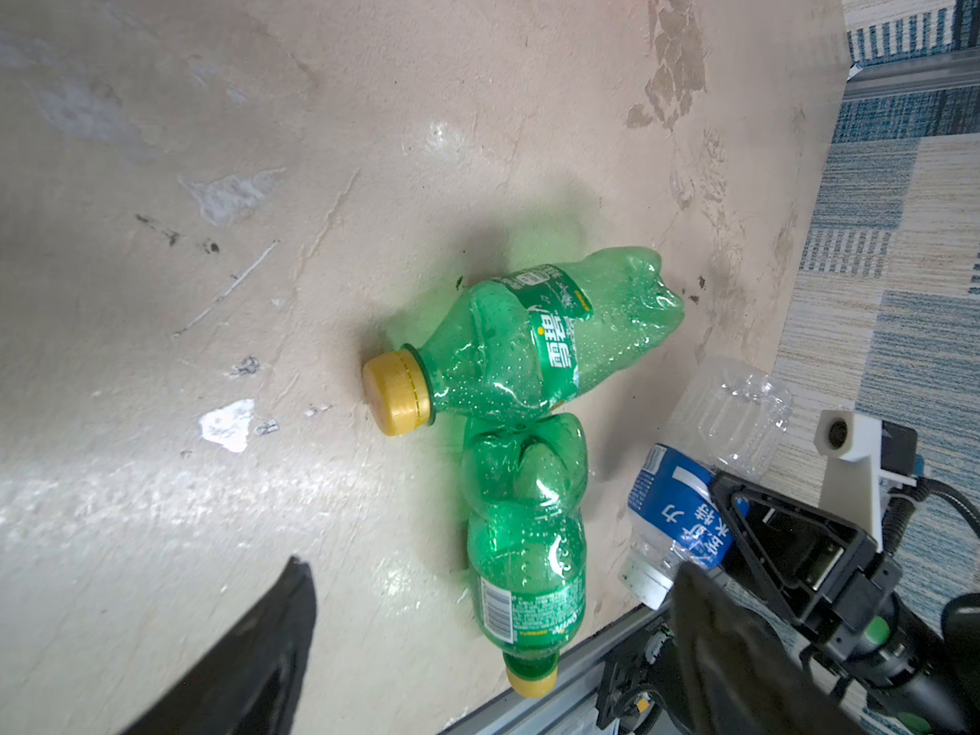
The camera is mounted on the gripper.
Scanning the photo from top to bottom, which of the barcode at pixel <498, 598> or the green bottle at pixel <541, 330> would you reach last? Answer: the barcode
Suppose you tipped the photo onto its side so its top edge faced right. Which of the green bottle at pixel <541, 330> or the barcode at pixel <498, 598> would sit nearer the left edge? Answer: the barcode
